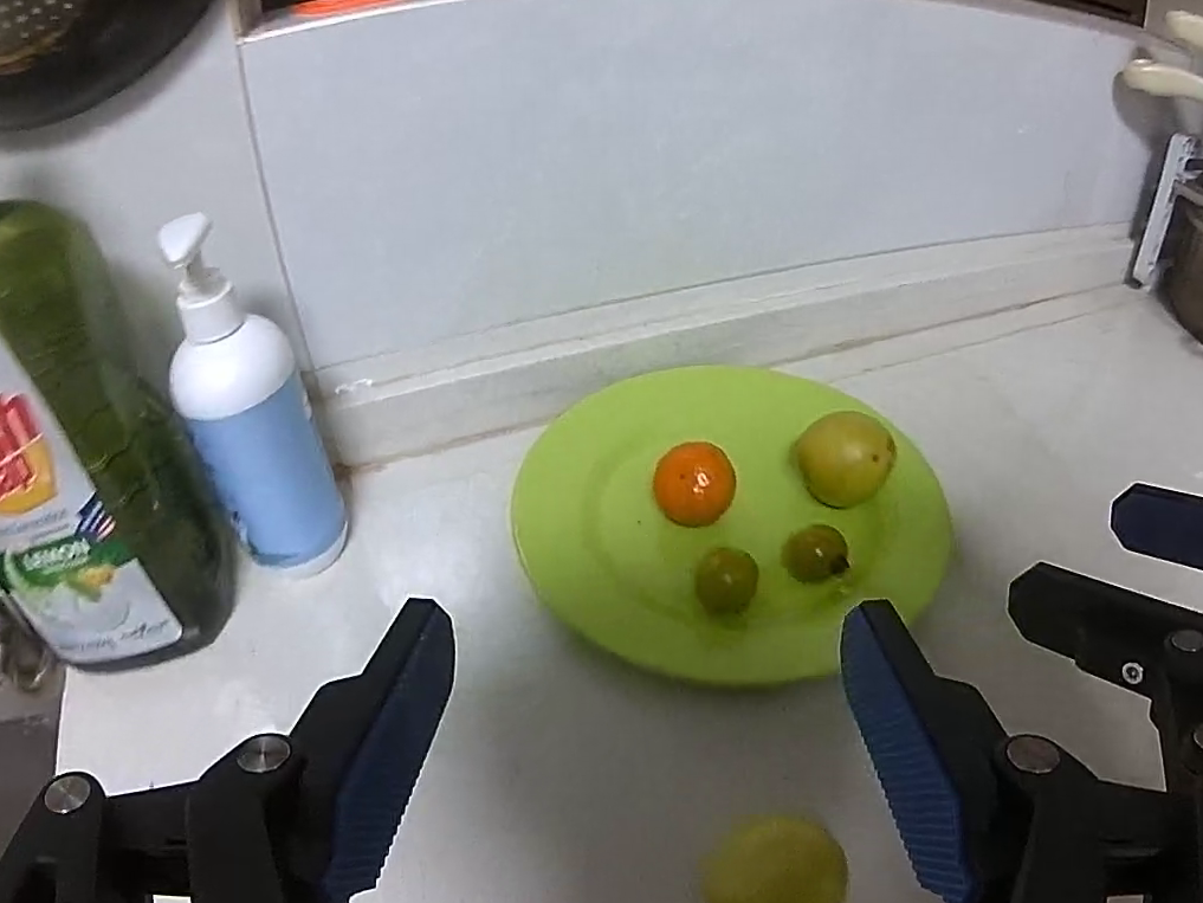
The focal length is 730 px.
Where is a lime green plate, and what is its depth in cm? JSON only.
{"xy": [905, 568], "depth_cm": 32.7}
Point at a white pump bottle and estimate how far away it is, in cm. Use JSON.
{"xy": [257, 427], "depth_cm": 27.7}
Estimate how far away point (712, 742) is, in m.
0.276
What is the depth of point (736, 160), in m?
0.402
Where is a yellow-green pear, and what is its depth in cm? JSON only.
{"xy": [846, 458], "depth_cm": 34.8}
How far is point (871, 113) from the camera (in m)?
0.414
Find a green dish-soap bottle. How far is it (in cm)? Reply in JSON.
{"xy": [53, 439], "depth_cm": 20.5}
